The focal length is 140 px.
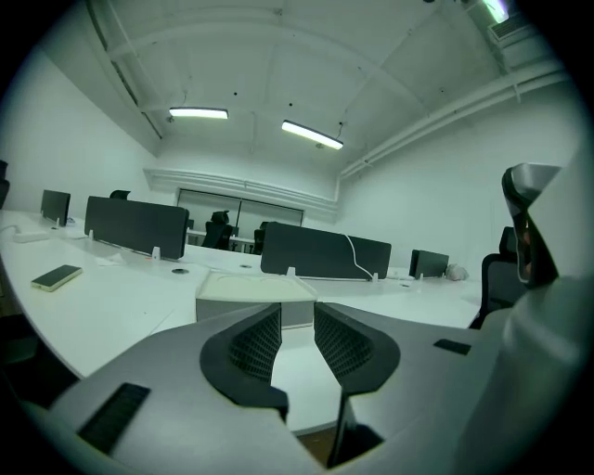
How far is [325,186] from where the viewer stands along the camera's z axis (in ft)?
11.46

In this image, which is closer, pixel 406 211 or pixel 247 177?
pixel 406 211

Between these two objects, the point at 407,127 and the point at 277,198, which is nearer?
the point at 407,127

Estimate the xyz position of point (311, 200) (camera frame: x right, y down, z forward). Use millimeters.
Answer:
(329, -871, 3341)

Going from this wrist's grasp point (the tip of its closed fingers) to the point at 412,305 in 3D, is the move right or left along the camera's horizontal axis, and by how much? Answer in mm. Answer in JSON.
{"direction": "right", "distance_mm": 434}

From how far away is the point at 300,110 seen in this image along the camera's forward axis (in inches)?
82.50

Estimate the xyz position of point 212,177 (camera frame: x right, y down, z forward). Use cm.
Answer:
(-182.5, -125.4, 257.6)

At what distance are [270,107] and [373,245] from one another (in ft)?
9.73

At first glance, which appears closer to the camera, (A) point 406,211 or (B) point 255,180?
(A) point 406,211

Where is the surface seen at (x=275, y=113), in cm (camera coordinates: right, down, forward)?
(-44.1, -239.2, 218.3)

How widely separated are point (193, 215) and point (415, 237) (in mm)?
4495

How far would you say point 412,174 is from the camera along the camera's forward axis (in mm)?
1829

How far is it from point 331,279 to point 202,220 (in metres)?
3.44

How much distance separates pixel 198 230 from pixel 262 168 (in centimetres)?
215.2

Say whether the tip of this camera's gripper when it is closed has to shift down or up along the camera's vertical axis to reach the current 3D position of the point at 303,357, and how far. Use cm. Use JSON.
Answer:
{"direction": "down", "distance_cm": 13.8}

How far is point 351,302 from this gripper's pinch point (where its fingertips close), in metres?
0.41

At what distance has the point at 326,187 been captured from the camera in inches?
137.63

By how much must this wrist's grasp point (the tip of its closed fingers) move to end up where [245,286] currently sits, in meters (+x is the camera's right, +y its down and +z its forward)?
(-0.120, 0.054, 0.170)

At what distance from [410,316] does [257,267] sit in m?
0.70

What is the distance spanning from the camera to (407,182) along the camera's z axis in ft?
6.27

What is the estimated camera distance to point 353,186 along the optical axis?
3.20 m

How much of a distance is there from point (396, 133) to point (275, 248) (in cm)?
301.2

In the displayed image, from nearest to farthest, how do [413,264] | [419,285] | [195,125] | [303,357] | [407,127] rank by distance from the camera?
[303,357]
[419,285]
[413,264]
[407,127]
[195,125]

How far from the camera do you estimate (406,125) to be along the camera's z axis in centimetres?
177.6

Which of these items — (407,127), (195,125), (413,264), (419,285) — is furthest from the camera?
(195,125)

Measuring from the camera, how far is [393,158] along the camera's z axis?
86.09 inches

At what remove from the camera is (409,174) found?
1.88 meters
